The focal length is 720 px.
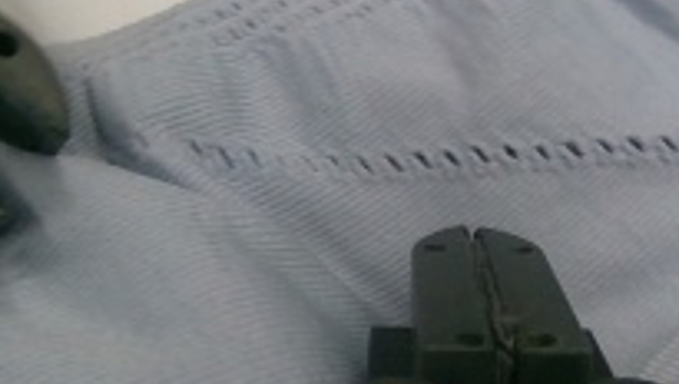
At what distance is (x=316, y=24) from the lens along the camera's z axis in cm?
12.7

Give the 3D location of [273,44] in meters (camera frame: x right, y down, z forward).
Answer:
(-0.011, -0.025, 0.127)

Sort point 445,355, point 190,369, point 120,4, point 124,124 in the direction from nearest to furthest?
1. point 445,355
2. point 190,369
3. point 124,124
4. point 120,4

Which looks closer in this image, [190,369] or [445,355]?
[445,355]

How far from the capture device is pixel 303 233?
0.11 meters

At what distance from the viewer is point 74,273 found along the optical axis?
0.351 feet

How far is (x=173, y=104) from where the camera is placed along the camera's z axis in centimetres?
12.1

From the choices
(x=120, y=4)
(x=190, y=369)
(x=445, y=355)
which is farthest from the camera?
(x=120, y=4)

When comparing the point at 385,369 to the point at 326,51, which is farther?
the point at 326,51

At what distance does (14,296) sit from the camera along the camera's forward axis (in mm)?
108

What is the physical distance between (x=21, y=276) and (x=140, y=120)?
3.0 cm

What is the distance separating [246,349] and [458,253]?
0.03m

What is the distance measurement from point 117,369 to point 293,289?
26 mm

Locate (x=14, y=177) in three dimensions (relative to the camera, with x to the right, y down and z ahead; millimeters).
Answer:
(-54, -2, 127)

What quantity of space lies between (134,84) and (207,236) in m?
0.03

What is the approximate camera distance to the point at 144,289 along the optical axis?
104mm

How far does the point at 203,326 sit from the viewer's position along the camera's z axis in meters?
0.10

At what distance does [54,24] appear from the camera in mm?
163

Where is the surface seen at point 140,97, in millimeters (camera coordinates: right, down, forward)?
(-32, -15, 121)

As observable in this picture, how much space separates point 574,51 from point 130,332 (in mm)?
84

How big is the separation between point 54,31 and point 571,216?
0.381 ft

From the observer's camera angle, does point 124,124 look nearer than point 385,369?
No

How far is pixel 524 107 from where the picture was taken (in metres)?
0.12
